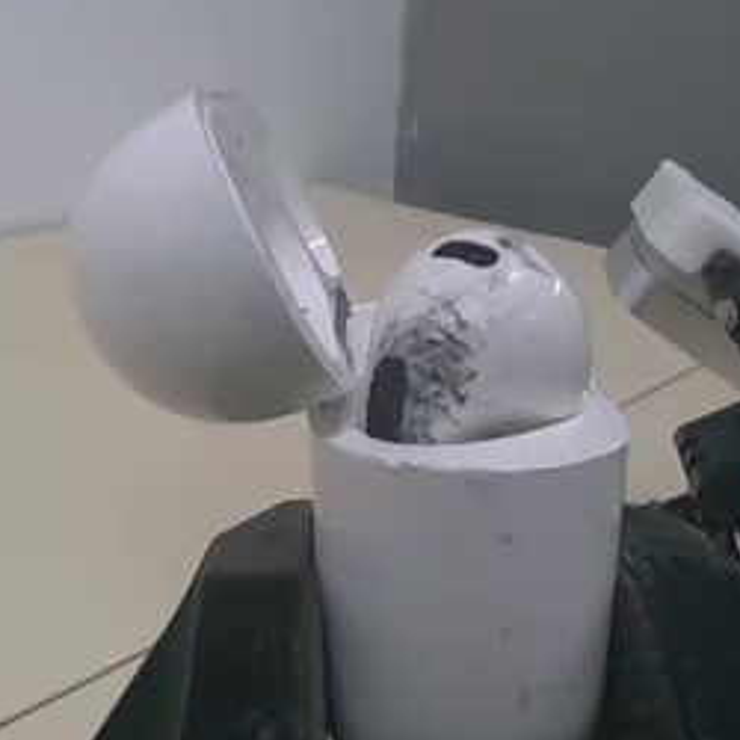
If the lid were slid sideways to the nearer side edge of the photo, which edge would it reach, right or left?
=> left
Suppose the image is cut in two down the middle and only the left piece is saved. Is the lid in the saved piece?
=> yes
